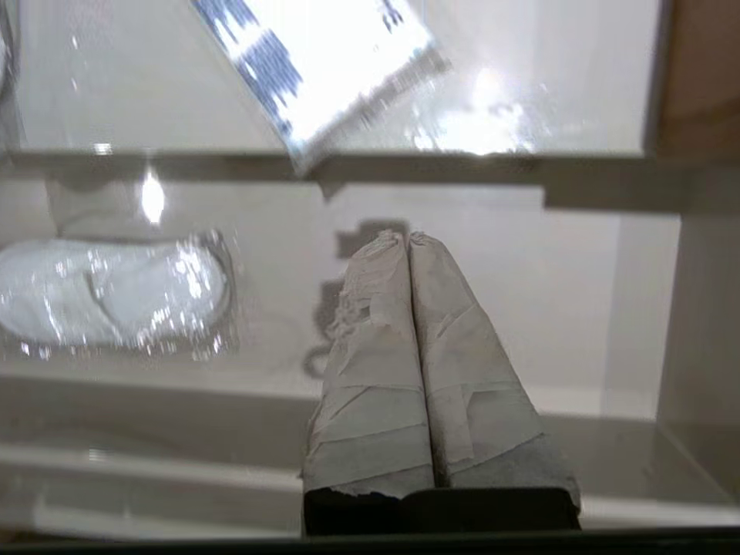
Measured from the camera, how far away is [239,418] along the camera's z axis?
0.550 m

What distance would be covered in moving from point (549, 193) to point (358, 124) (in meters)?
0.263

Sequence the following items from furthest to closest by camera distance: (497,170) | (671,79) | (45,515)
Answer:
(497,170)
(45,515)
(671,79)

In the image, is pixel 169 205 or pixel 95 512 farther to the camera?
pixel 169 205

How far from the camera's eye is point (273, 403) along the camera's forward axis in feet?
1.874

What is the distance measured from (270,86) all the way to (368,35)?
62 millimetres

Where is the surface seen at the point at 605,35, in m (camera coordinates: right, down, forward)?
(0.137, -0.140, 0.288)

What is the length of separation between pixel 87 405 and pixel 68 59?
39.6 centimetres

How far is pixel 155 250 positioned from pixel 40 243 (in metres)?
0.144

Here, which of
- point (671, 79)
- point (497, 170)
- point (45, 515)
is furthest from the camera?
point (497, 170)

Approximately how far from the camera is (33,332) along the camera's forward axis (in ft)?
1.801

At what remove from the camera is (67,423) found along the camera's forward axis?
51.5 centimetres

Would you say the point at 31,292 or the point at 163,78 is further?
the point at 31,292

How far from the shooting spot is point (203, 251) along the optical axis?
53.2 cm

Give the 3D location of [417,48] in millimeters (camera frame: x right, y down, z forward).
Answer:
(27, -129, 279)

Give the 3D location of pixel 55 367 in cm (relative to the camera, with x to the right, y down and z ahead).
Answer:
(-38.8, 11.1, 60.4)

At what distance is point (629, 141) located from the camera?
0.295 metres

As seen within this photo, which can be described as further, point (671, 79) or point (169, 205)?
point (169, 205)

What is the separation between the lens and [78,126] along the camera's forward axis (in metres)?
0.335

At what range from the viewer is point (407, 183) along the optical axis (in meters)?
0.513

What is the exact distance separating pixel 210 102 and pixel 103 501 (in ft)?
1.077

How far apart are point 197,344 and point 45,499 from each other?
212mm

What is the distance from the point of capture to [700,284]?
44.6 cm
